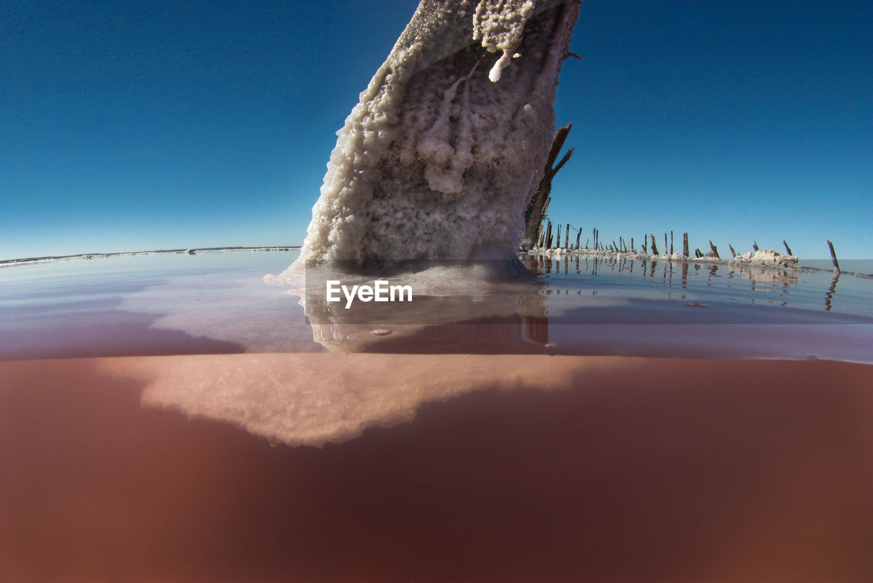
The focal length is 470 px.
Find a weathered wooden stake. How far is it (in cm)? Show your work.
Position in the image: (545, 189)
Endpoints: (524, 248), (568, 123)
Size in pixels = √((568 − 524)² + (248 − 123)²) = 133 px
Physical size ≈ 80.0 cm
Distance = focal length × physical size / size in pixels = 470 × 80.0 / 133 = 282.7 cm
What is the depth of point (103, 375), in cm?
57.2
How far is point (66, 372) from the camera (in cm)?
57.7
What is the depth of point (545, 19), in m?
1.042
